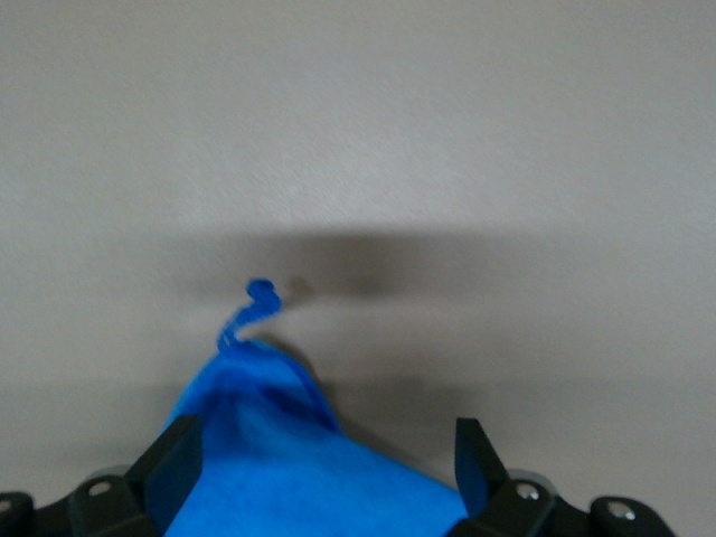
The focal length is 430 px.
Measured in 3D, the distance from point (351, 443) to point (357, 159) is 12.5 cm.
The distance between the lens and point (360, 450) is 19.0 cm.
The distance between the lens and point (286, 270) is 19.2 cm.
Relative to the camera, point (346, 356) sits at a depth of 19.6 cm.
The photo places point (357, 159) at a depth of 18.8 cm.
Point (63, 339) lies at roughly 19.4 cm from the camera.
The vector from point (63, 339) to point (254, 285) has a length of 9.1 cm.
